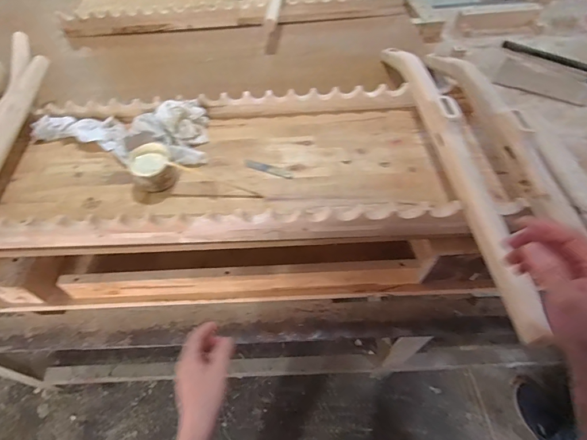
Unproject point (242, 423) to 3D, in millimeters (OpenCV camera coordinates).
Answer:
(-187, 733, 1208)

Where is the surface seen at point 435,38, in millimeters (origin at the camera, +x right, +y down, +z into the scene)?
(502, -652, 1268)

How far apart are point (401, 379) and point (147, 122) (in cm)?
125.1

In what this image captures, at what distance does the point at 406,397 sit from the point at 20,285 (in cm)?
126.8

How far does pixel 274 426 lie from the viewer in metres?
1.206

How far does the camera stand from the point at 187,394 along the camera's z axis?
1.353 feet

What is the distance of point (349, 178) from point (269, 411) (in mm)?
983

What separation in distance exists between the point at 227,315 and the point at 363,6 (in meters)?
0.967

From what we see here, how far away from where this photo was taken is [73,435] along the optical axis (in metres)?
1.163

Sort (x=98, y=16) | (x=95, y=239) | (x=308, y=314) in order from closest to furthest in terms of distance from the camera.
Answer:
(x=95, y=239)
(x=308, y=314)
(x=98, y=16)

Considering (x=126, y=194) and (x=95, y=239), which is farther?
(x=126, y=194)

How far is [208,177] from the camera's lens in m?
0.647

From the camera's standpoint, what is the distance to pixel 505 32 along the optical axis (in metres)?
1.285

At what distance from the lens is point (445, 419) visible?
1.245m

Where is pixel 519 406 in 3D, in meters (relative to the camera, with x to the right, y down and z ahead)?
(0.784, 0.653, 1.269)

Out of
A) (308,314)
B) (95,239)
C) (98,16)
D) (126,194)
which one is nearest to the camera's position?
(95,239)

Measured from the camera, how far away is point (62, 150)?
0.694 meters

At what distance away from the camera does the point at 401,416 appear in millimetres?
1246

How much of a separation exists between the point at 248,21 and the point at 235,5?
6.2 cm

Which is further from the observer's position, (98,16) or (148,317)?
(98,16)

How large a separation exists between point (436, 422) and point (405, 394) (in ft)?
0.406

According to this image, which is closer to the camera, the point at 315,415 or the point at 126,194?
the point at 126,194

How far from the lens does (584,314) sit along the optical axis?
318 mm
